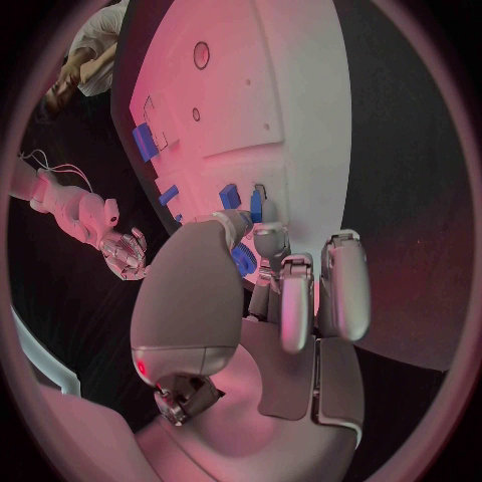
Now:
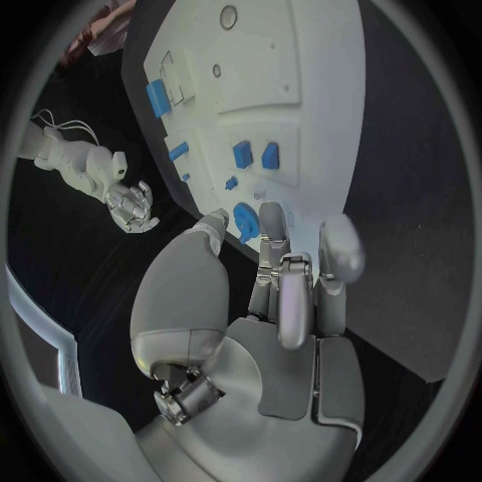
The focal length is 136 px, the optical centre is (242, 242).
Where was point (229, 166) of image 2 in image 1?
[219, 208]
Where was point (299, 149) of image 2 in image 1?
[286, 187]
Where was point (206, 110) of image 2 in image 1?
[191, 154]
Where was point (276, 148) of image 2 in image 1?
[263, 189]
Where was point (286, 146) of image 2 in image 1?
[273, 185]
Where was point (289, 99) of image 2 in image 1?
[271, 139]
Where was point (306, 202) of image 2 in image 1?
[299, 237]
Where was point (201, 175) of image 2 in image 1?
[193, 216]
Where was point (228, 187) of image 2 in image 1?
hidden
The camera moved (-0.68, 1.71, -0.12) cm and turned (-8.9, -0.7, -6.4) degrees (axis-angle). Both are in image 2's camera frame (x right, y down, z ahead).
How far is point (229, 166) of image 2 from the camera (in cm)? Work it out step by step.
Match in image 1: (219, 208)
Lens distortion: too large to triangulate
Depth ~ 19.4 cm
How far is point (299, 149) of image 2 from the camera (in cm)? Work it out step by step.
Match in image 1: (286, 187)
Lens distortion: too large to triangulate
Depth ~ 11.1 cm
